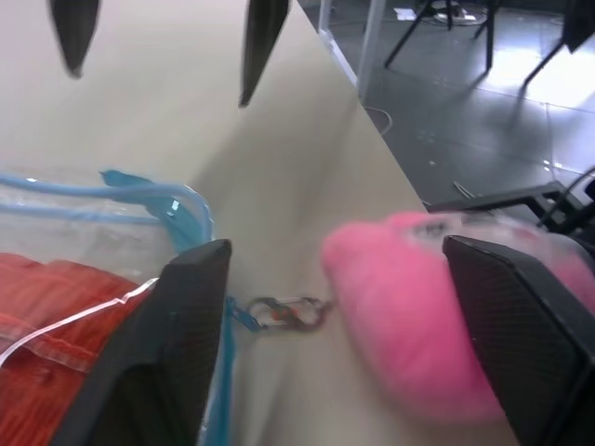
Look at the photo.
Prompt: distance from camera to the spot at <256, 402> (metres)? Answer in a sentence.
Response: The distance from the camera to the spot at <256, 402> is 0.124 metres.

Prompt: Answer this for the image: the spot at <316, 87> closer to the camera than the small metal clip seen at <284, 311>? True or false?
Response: False.

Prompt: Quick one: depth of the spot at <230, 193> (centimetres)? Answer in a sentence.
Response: From the lens, the spot at <230, 193> is about 19.0 centimetres away.

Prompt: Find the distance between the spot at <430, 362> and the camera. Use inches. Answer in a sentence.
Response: In camera coordinates, the spot at <430, 362> has a depth of 3.6 inches.

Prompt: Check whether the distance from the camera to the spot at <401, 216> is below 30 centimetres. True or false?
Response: True.

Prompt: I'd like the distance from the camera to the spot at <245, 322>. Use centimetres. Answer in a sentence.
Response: Measured from the camera, the spot at <245, 322> is 14.3 centimetres away.

